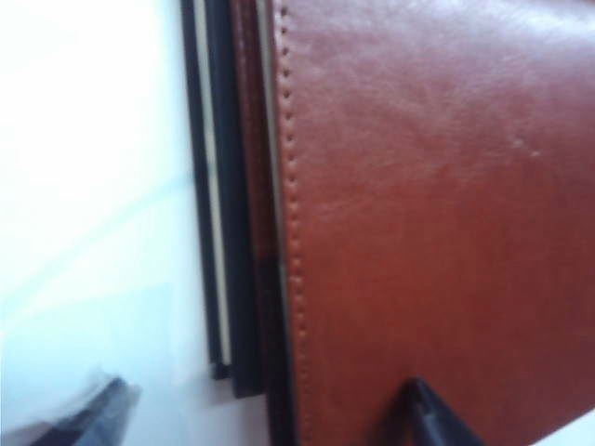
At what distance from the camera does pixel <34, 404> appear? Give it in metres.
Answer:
0.10 m
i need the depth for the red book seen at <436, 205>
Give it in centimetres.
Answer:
10 cm
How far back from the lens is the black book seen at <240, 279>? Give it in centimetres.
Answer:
10 cm
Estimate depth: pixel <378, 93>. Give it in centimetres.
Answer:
9 cm
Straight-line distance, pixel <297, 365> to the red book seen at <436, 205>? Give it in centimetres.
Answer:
5 cm
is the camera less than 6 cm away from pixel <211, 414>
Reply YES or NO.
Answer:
NO
